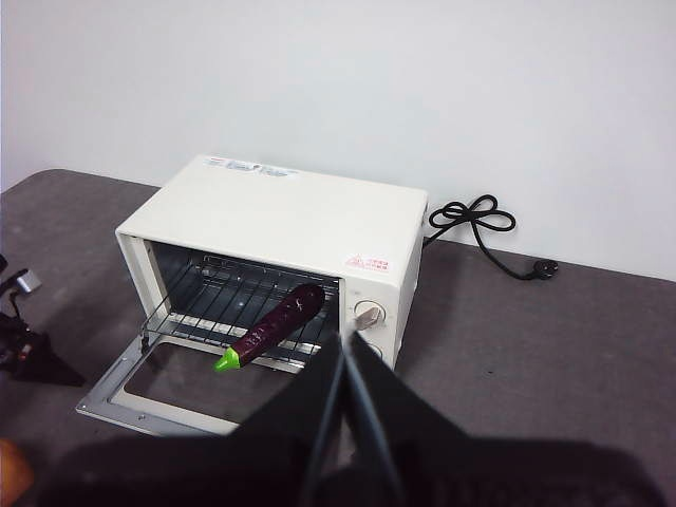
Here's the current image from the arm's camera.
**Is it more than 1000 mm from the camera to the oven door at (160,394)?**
nope

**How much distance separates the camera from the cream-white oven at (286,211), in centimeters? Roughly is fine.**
around 62 cm

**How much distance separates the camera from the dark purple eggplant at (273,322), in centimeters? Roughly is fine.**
around 59 cm

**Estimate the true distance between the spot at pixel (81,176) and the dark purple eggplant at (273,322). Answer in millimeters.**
around 737 mm

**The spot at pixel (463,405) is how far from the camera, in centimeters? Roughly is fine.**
around 64 cm

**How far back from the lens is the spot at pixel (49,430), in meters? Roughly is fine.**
around 0.60 m

